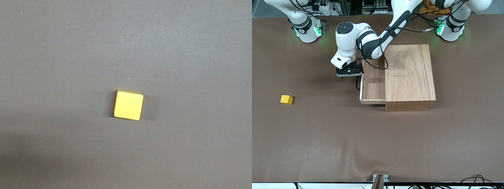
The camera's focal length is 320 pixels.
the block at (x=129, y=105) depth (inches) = 24.3
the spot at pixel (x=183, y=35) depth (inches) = 25.8
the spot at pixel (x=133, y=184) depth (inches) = 26.7
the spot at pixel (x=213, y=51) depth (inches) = 26.0
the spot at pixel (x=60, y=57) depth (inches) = 25.6
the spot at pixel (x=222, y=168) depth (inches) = 26.8
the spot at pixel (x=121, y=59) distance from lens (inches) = 25.8
